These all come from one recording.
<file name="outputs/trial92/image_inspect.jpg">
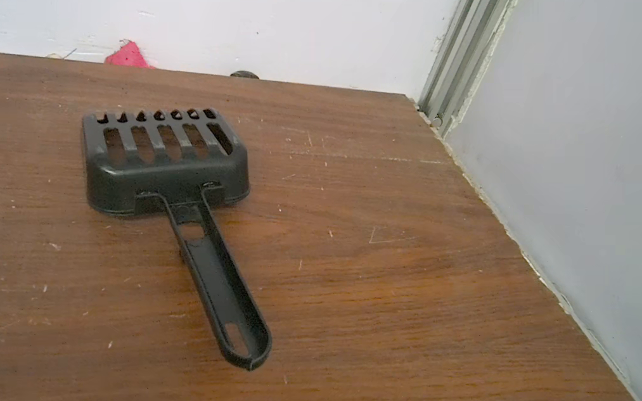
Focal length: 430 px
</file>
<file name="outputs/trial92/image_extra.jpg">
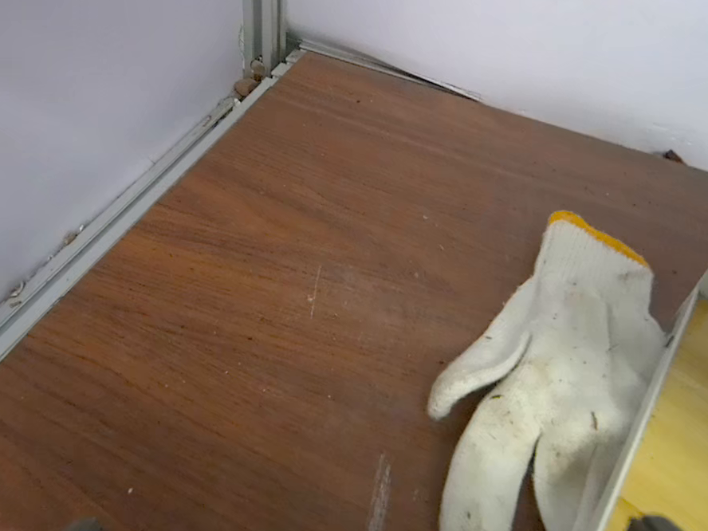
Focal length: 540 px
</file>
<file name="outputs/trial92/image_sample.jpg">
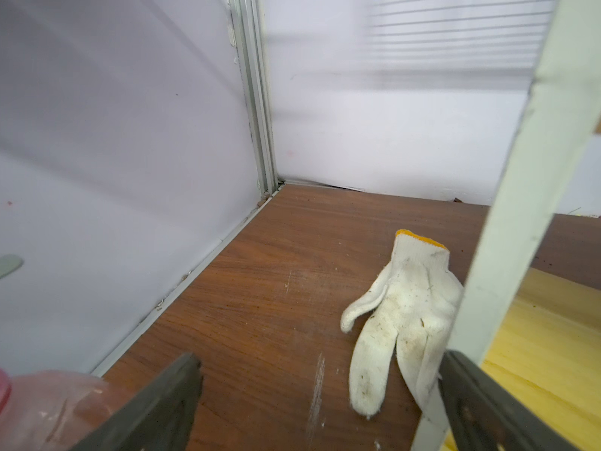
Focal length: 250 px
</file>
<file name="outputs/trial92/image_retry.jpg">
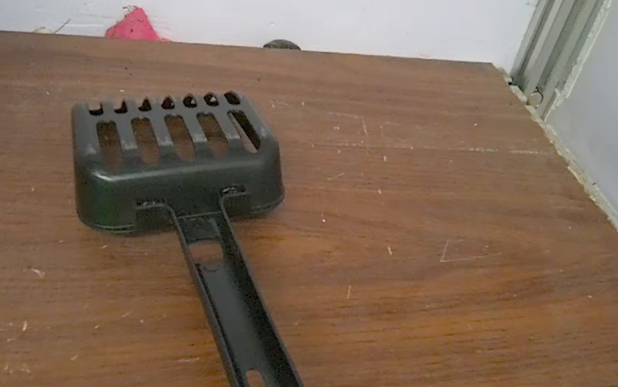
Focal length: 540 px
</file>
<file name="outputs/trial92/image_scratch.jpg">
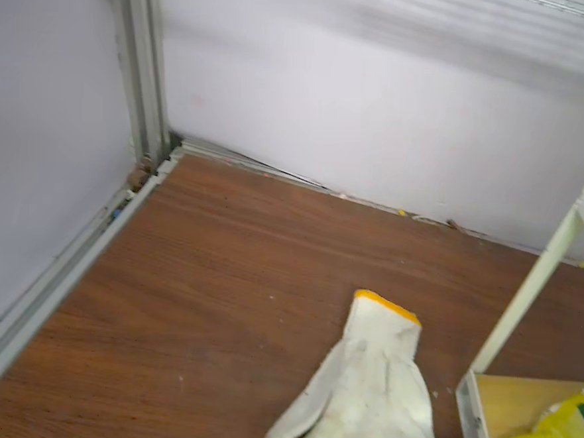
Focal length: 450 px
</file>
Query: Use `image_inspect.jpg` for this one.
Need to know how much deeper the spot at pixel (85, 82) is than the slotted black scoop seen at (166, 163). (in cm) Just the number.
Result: 11
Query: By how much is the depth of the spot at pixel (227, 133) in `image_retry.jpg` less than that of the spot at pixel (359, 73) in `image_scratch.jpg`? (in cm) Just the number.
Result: 19
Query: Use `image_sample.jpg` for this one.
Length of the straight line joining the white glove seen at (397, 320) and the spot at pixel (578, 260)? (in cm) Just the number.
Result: 26
